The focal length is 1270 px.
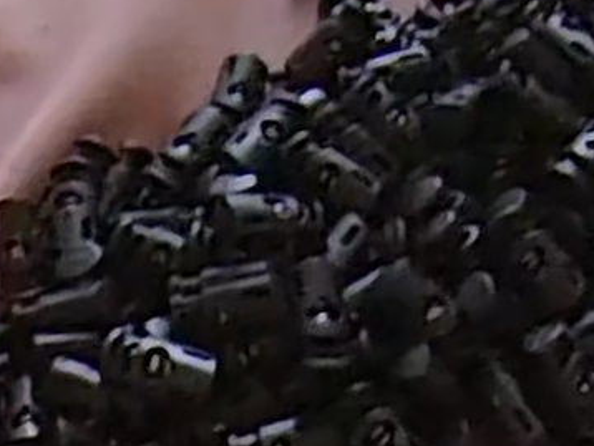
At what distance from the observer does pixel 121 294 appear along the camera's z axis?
0.32 m

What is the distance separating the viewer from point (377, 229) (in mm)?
322

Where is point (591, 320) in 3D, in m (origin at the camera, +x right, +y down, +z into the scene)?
(0.070, 0.023, 0.307)

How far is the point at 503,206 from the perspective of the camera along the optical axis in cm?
31.8

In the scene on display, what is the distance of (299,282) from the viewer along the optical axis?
303 millimetres

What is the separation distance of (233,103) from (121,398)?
3.99 inches

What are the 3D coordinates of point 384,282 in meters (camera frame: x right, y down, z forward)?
(0.021, 0.014, 0.309)

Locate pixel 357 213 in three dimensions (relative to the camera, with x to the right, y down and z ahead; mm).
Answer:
(15, -2, 325)

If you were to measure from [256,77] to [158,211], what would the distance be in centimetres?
5.9

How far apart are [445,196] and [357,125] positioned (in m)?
0.03

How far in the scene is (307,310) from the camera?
0.30m

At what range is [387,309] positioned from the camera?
307mm

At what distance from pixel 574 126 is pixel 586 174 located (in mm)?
17

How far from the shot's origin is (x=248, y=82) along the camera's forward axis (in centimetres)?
36.8

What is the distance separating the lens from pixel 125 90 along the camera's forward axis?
1.191ft

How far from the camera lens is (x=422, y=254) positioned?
1.034 ft
